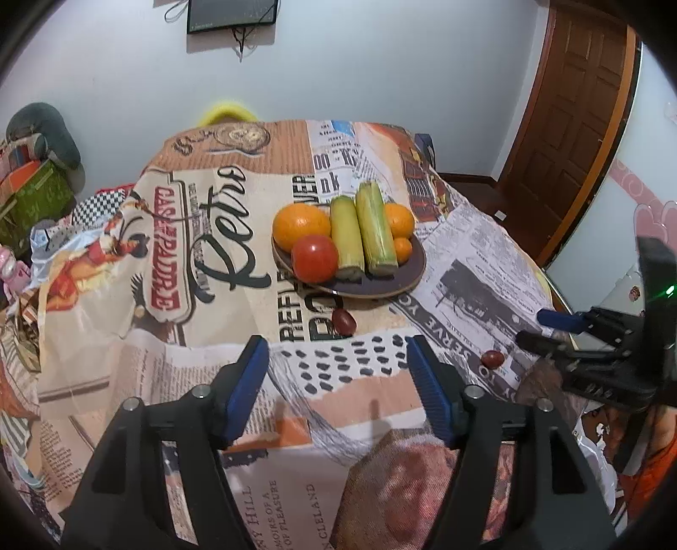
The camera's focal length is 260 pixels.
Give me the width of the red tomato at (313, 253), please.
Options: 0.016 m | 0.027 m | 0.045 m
0.045 m
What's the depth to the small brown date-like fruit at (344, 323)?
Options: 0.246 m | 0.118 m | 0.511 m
0.246 m
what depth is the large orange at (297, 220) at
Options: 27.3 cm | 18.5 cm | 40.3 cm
27.3 cm
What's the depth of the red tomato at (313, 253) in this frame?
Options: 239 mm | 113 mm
239 mm
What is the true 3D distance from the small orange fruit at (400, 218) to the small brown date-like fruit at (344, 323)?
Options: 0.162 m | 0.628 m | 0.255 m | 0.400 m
0.162 m
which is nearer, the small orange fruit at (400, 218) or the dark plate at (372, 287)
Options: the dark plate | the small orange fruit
the dark plate
